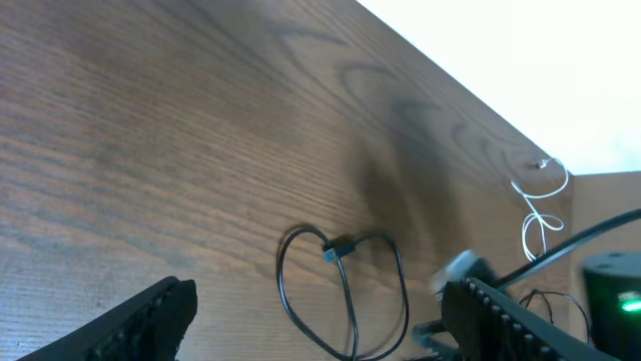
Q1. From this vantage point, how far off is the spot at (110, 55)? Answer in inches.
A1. Its depth is about 9.9in.

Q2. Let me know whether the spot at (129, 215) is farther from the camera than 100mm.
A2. yes

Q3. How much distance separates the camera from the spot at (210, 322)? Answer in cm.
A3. Estimated at 28.5cm.

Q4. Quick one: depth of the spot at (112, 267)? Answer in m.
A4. About 0.244m.

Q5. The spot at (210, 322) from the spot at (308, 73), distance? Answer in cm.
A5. Somewhere around 26.9cm.

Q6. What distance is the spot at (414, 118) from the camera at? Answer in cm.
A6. About 46.9cm.

